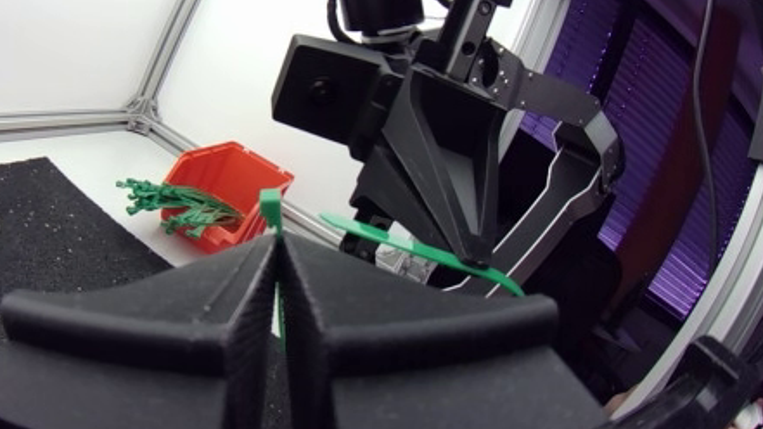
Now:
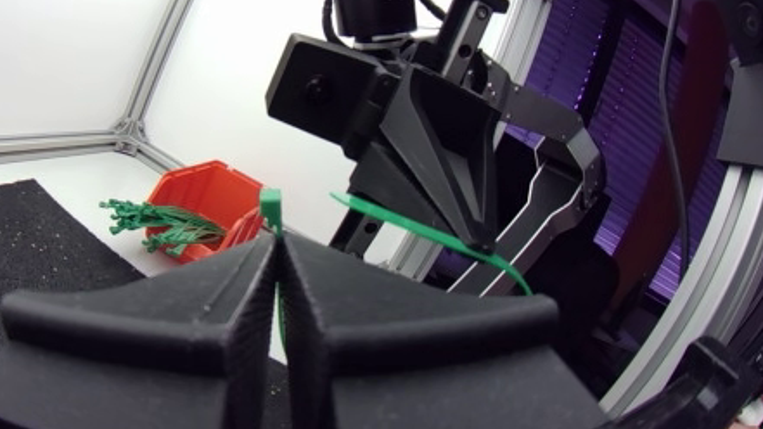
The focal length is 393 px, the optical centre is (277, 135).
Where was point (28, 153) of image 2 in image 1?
[39, 130]
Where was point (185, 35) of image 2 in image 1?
[202, 15]
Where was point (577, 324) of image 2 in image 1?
[577, 320]
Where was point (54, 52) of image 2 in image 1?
[69, 28]
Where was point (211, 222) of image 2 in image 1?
[227, 204]
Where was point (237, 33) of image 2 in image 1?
[255, 14]
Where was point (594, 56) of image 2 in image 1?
[603, 53]
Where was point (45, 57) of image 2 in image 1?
[60, 33]
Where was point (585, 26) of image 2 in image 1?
[595, 23]
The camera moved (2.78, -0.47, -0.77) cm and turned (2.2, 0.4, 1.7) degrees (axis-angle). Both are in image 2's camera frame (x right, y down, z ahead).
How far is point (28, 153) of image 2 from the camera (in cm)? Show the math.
Match in image 1: (39, 130)
Lens distortion: too large to triangulate
Depth ≈ 64.5 cm
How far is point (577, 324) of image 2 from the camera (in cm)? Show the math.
Match in image 1: (577, 320)
Lens distortion: too large to triangulate
Depth ≈ 97.4 cm
